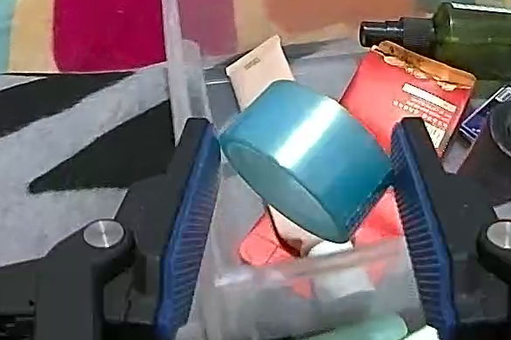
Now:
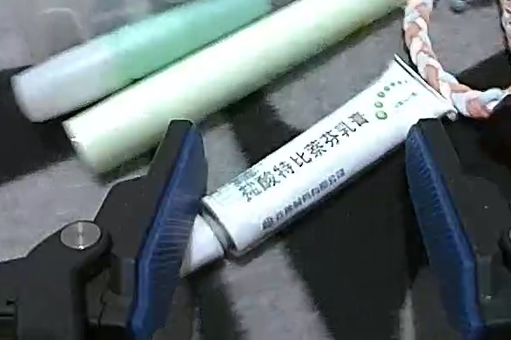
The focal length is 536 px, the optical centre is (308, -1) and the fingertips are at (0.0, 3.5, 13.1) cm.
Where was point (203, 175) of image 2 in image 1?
out of view
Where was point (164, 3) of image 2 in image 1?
[327, 323]
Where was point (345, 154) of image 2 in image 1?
out of view
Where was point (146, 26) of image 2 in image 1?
out of view
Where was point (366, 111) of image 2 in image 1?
out of view
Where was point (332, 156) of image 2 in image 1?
out of view
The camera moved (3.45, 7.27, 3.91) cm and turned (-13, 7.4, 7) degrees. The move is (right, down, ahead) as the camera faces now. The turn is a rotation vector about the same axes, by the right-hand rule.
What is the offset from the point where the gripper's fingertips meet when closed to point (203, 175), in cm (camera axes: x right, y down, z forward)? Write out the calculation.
In image 1: out of view, so can't triangulate
Depth ≈ 11.6 cm
Right of the camera ≈ -2.4 cm
Down from the camera ≈ 4.0 cm
From the fingertips = (right, down, depth) - fingertips = (-2.4, 4.0, 11.6) - (0.0, 3.5, 13.1) = (-2.4, 0.5, -1.5) cm
Between the fingers? maybe
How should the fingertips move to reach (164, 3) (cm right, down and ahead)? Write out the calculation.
In image 1: (327, 323)
Lens distortion: too large to triangulate
Depth ≈ 14.2 cm
Right of the camera = (x - centre x) × depth / focal length = (164 - 308) × 14.2 / 536 = -3.8 cm
Down from the camera = (y - centre y) × depth / focal length = (3 - (-1)) × 14.2 / 536 = 0.1 cm
From the fingertips = (right, down, depth) - fingertips = (-3.8, 0.1, 14.2) - (0.0, 3.5, 13.1) = (-3.8, -3.4, 1.1) cm
Between the fingers? no
